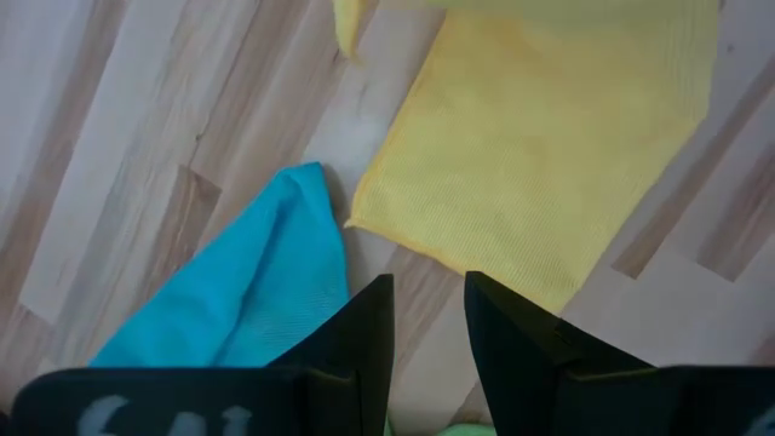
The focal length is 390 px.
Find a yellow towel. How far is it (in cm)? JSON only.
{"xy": [545, 145], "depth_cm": 22.5}
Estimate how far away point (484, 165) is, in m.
0.23
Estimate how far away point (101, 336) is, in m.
0.32
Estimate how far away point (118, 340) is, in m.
0.27
